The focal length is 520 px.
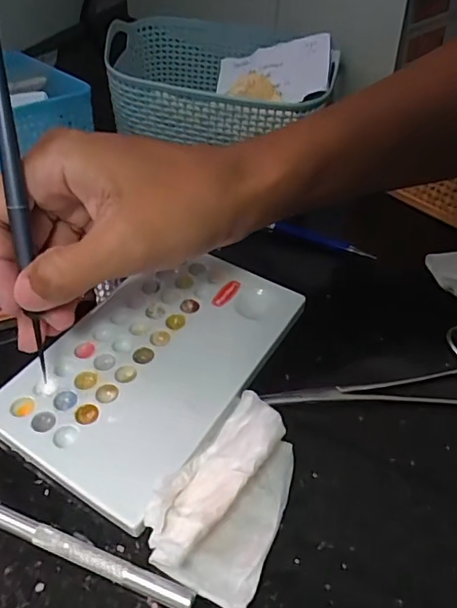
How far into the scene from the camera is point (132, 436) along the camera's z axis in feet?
0.749

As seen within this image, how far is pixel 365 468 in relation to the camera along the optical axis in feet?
0.764

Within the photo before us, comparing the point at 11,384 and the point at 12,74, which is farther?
the point at 12,74

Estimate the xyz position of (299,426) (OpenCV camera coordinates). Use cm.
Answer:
(3.3, 5.7, 24.1)

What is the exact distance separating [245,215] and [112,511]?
134mm

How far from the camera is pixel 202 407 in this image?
0.797 ft

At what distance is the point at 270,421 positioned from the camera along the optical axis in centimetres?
22.6

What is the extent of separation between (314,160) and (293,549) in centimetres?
16.4

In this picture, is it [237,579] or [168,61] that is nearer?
[237,579]

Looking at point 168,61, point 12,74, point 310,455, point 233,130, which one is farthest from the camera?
point 168,61

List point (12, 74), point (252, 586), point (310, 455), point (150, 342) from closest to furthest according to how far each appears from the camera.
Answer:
point (252, 586) < point (310, 455) < point (150, 342) < point (12, 74)

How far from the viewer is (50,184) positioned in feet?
0.684

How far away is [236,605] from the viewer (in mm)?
189

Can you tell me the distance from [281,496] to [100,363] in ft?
0.351

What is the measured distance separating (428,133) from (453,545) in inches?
7.52

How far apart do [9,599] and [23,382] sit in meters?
0.092

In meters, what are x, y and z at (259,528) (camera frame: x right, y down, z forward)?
(0.012, 0.092, 0.209)

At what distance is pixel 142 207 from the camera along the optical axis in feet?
0.650

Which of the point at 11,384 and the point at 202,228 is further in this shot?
the point at 11,384

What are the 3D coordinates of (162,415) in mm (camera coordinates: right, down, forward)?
(-31, 52, 238)

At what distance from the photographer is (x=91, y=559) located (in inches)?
7.66

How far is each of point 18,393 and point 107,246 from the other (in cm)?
9.3

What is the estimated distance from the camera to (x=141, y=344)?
0.868 ft
